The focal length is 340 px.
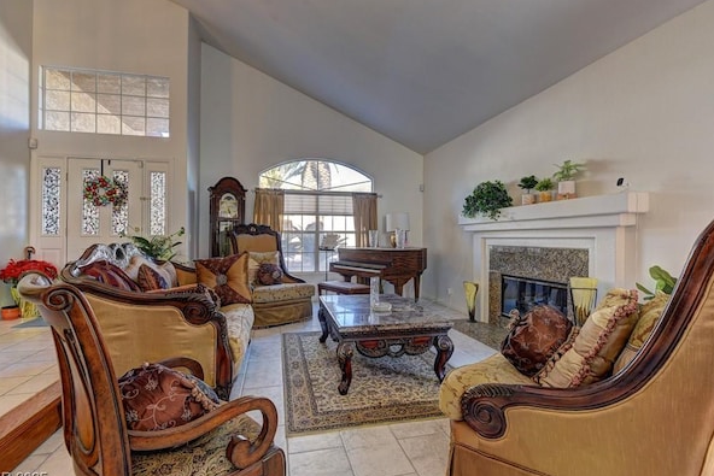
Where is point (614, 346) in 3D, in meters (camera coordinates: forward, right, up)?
(1.26, 0.97, -0.41)

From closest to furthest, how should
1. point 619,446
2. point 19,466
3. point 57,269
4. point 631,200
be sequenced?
1. point 619,446
2. point 19,466
3. point 631,200
4. point 57,269

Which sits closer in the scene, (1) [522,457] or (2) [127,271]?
(1) [522,457]

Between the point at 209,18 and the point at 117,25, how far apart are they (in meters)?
1.22

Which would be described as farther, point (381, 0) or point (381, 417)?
point (381, 0)

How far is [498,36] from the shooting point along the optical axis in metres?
3.01

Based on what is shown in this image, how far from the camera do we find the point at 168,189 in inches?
194

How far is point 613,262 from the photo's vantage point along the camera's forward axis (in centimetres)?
270

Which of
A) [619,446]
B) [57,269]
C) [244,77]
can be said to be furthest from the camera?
[244,77]

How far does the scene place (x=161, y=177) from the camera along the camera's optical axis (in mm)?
4937

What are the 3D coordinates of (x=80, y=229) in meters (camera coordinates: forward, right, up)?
(4.72, -3.74, 0.12)

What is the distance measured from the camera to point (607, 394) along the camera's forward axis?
1.04 metres

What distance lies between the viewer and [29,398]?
2.18 metres

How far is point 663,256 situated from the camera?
2428mm

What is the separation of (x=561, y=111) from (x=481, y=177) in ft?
4.77

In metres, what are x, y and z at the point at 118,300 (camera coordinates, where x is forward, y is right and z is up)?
(2.00, -1.36, -0.36)

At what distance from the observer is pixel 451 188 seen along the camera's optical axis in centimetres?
559

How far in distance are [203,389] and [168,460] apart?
0.87 feet

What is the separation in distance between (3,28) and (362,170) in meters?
5.04

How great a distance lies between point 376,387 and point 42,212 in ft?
16.2

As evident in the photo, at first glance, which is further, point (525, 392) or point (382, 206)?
point (382, 206)

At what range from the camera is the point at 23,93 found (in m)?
4.43

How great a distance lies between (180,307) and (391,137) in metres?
5.21
